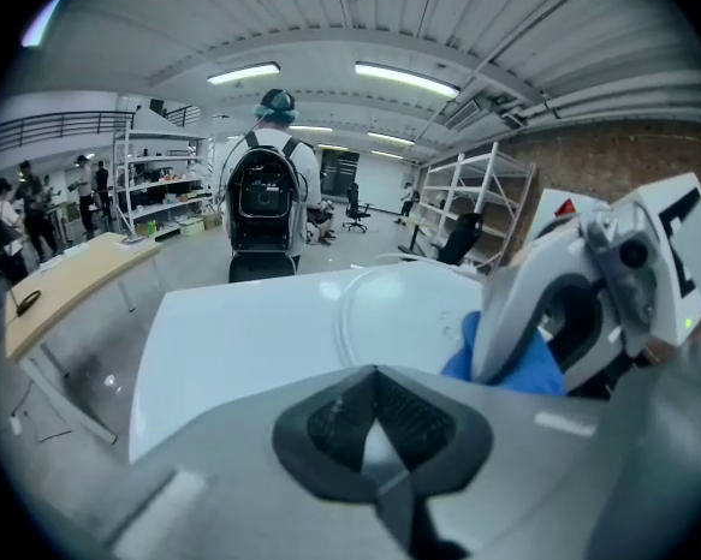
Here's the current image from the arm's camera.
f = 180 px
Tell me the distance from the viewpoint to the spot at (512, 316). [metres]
It's about 0.069 metres away.

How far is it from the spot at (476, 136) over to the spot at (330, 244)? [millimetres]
That's roughly 3346 millimetres.

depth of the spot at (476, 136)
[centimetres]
Somewhere near 222.3 centimetres.

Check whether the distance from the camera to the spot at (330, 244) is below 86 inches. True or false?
False

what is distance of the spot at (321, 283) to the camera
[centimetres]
22.6 centimetres from the camera.

